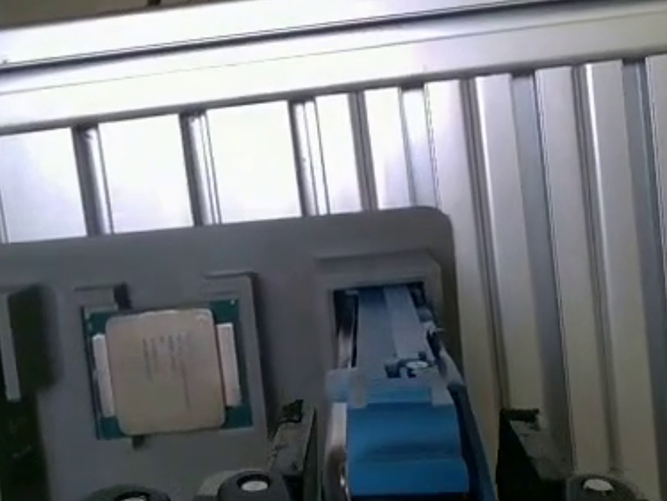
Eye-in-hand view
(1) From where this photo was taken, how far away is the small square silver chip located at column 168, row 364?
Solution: 24.0 centimeters.
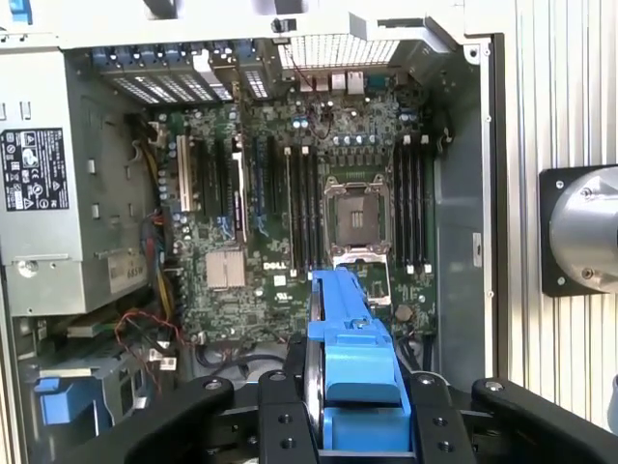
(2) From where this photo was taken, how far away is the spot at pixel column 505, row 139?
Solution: 30.8 centimeters.
